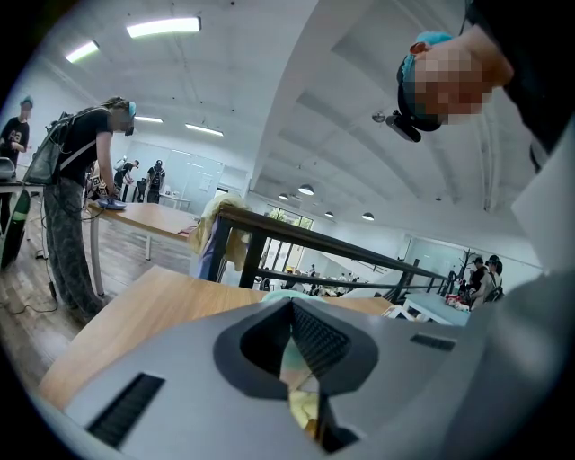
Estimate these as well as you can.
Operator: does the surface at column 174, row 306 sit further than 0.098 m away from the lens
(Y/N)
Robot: Y.
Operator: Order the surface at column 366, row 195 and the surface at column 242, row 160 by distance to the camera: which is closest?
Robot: The surface at column 242, row 160.
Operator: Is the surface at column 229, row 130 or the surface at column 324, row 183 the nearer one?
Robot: The surface at column 229, row 130.
